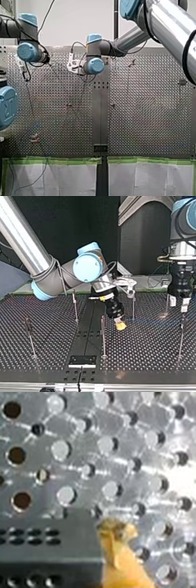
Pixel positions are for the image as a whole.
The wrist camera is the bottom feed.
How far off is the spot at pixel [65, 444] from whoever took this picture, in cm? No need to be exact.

25 centimeters.

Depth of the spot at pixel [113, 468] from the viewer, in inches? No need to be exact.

10 inches.

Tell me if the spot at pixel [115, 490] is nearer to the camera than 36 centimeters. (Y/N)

Y.

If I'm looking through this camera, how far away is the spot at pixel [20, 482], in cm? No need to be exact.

25 centimeters.

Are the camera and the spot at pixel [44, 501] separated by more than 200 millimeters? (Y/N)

Y.

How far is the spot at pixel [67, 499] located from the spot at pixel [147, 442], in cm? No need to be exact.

4 centimeters.

